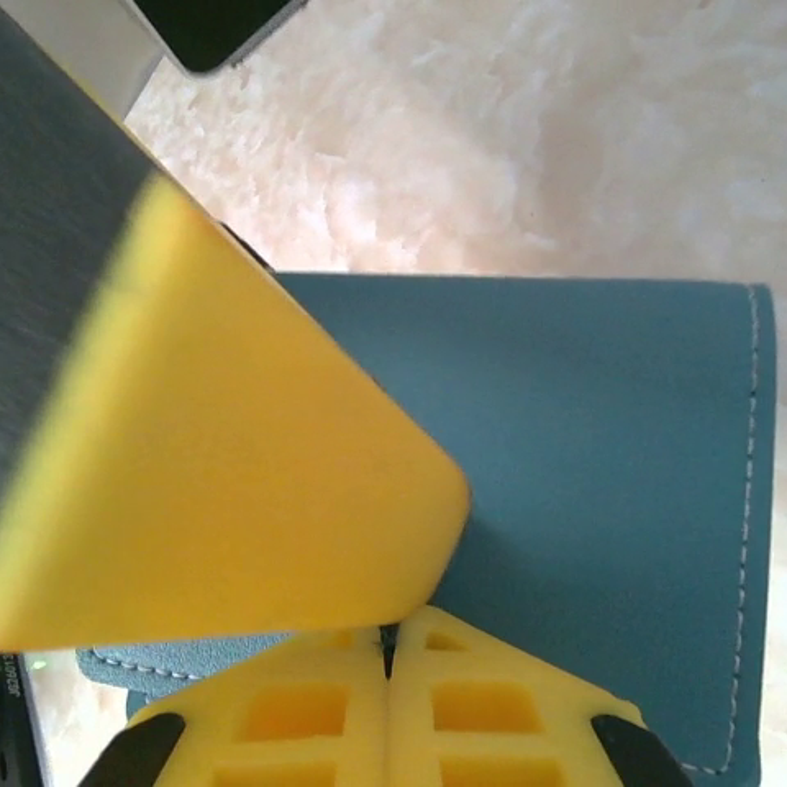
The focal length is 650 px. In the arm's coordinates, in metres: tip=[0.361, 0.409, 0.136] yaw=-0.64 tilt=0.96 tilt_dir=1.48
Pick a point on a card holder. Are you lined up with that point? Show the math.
Card holder: pixel (600, 459)
Going straight down, the gripper lands at: (642, 627)
Offset right in the picture ≈ 0.029 m, after correcting for the viewing angle (in raw pixels, the point is left of the landing spot)
Offset up in the picture ≈ 0.026 m
Picture right, in the arm's axes = (cos(yaw), sin(yaw)) = (cos(-0.64), sin(-0.64)) = (0.802, -0.597)
Picture up, in the arm's axes = (-sin(yaw), cos(yaw)) = (0.597, 0.802)
Move = offset right × picture right + offset up × picture up = 0.029 × (0.802, -0.597) + 0.026 × (0.597, 0.802) = (0.039, 0.004) m
New position = tip + move = (0.361, 0.409) + (0.039, 0.004) = (0.400, 0.413) m
Distance to move = √(0.039² + 0.004²) = 0.039 m
Lined up (within 0.02 m)? 0.039 ≥ 0.02, so no
